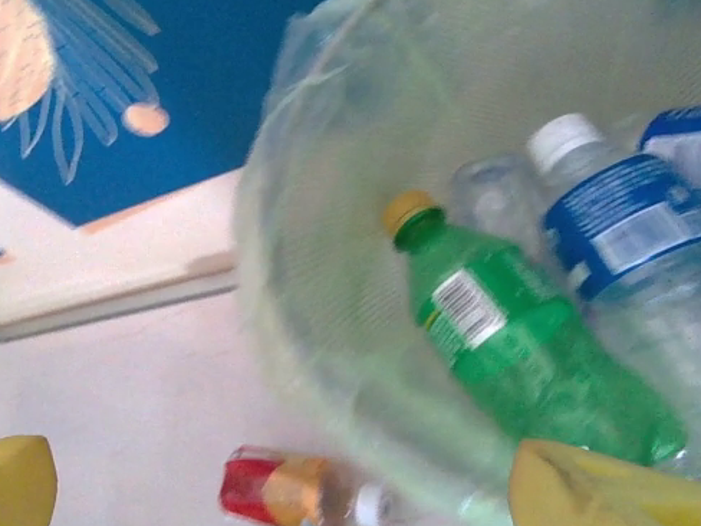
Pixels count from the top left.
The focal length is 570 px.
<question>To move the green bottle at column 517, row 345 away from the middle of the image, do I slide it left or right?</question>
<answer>right</answer>
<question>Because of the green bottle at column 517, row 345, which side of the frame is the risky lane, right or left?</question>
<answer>right</answer>
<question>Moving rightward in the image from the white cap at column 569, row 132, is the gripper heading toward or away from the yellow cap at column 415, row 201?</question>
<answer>away from</answer>
